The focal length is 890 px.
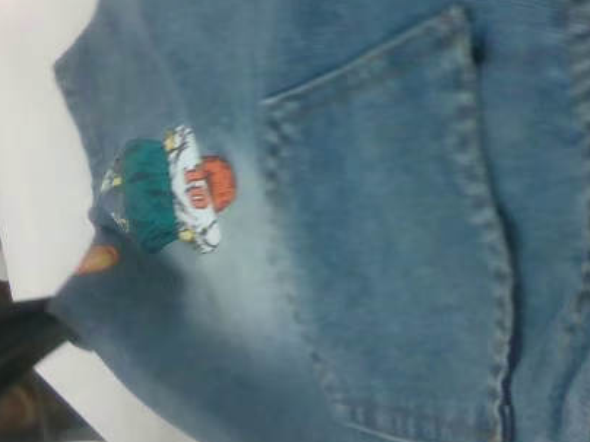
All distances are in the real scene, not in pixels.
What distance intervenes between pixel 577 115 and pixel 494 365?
7.7 cm

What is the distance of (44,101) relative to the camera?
64.8 cm

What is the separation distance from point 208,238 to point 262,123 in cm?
9.8

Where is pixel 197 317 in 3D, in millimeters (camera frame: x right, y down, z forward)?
(-47, 47, 436)

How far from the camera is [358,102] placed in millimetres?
269

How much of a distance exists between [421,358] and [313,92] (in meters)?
0.093

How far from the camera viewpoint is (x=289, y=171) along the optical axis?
0.316 metres

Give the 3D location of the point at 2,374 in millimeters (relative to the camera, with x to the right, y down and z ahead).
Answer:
(-157, 82, 488)

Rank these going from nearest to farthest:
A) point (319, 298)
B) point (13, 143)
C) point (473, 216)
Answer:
point (473, 216)
point (319, 298)
point (13, 143)

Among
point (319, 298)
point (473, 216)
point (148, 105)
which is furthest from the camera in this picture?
point (148, 105)

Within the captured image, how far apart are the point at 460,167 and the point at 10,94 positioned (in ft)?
1.945

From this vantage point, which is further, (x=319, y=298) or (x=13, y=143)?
(x=13, y=143)

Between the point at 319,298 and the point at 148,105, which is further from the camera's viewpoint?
the point at 148,105

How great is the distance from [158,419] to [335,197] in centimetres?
30.4

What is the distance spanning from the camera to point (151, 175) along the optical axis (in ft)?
1.501

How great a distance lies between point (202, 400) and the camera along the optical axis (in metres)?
0.416

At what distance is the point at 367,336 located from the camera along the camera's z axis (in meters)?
0.294

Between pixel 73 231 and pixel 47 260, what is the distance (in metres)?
0.112

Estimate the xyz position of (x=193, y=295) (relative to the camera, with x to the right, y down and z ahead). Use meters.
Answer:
(-0.050, 0.037, 0.438)

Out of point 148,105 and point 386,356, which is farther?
point 148,105

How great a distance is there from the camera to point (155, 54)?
0.409m

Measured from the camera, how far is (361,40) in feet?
0.848

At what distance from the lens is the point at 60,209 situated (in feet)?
2.208
